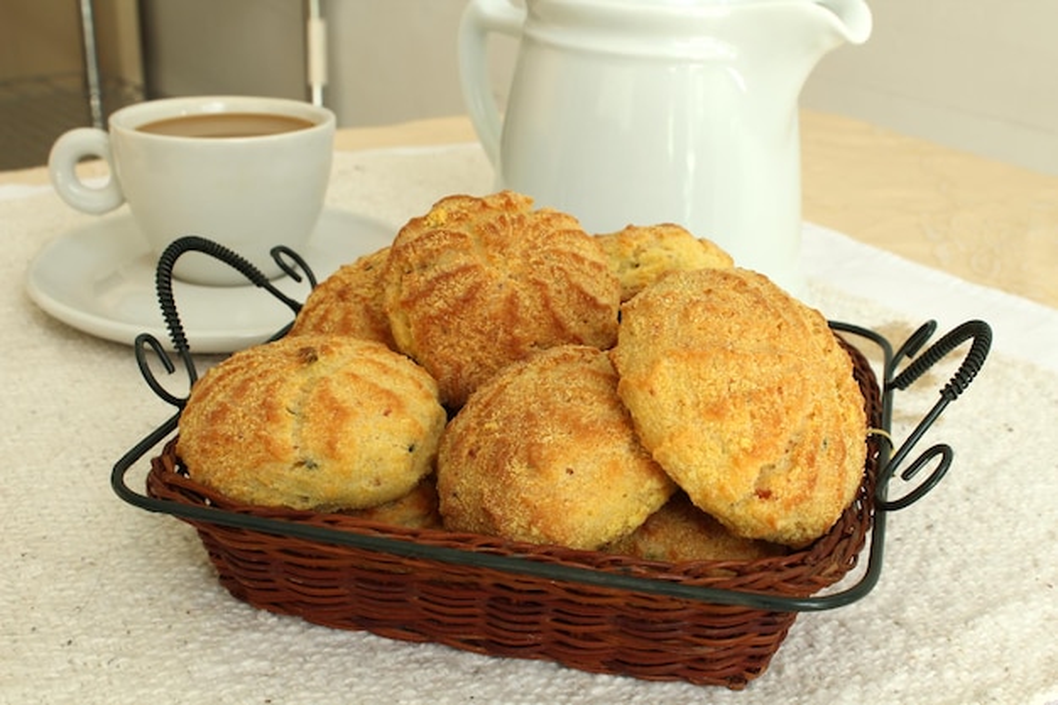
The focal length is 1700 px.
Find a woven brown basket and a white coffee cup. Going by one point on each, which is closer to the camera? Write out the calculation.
Woven brown basket: at (528, 599), depth ≈ 48.4 cm
White coffee cup: at (208, 174), depth ≈ 73.8 cm
Depths: 48.4 < 73.8
Closer to the camera: woven brown basket
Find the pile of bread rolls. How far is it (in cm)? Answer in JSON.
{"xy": [543, 394], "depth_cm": 50.3}
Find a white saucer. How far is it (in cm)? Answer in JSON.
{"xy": [208, 315], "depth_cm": 71.4}
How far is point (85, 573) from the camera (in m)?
0.537
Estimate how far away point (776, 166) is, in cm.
68.4
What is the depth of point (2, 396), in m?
0.658
